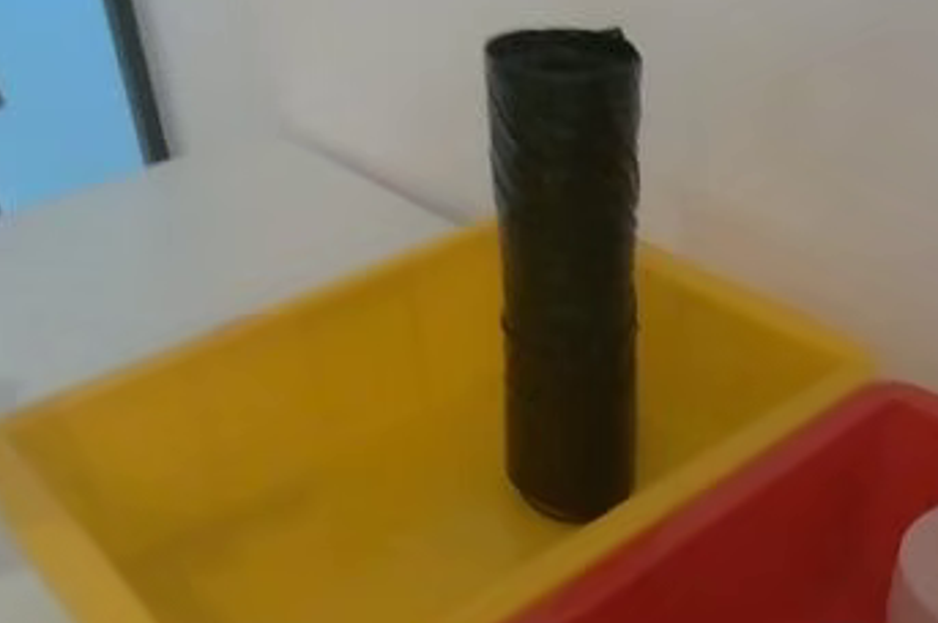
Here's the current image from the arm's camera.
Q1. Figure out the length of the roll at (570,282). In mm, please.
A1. 162 millimetres

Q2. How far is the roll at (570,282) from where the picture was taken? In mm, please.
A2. 322 millimetres

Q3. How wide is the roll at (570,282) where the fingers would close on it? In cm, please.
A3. 4.1 centimetres

